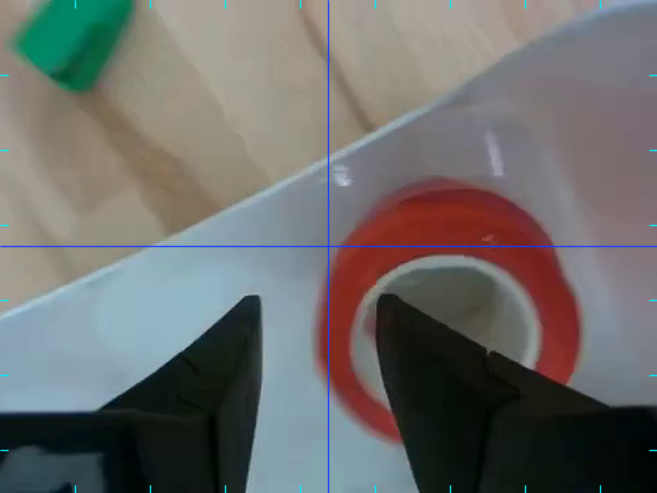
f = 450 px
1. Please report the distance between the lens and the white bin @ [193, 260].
About 16.9 cm
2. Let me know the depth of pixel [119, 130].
About 15.9 cm
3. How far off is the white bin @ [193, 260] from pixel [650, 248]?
About 15.8 cm
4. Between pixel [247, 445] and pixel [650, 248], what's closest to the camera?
Pixel [247, 445]
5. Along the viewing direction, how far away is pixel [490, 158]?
About 15.1 cm
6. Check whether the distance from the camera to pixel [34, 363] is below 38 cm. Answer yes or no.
Yes
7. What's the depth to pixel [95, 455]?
About 3.4 cm
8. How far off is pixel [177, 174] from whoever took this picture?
About 16.2 cm
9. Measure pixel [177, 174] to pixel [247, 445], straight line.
About 10.9 cm
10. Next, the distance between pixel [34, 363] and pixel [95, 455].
About 19.7 cm
